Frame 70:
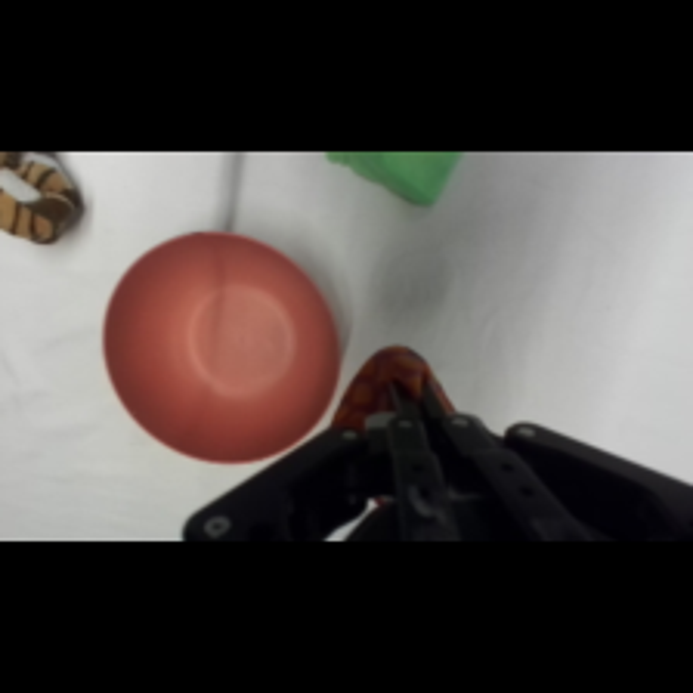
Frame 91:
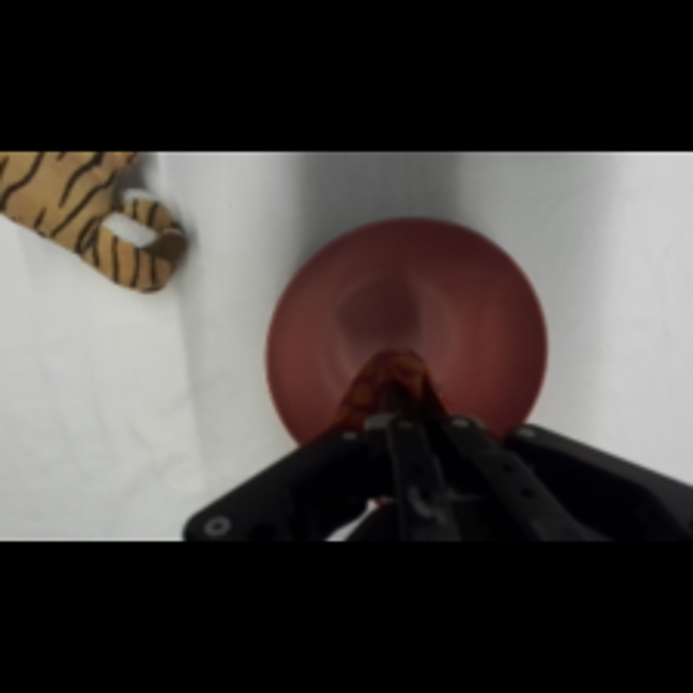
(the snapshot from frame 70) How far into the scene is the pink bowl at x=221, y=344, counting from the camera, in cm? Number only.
33.0
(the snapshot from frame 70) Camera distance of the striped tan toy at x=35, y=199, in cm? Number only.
27.1
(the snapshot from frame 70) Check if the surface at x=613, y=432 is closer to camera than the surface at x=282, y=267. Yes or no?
No
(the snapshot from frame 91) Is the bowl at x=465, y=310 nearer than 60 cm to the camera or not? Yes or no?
Yes
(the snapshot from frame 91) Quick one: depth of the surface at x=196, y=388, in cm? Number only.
29.9
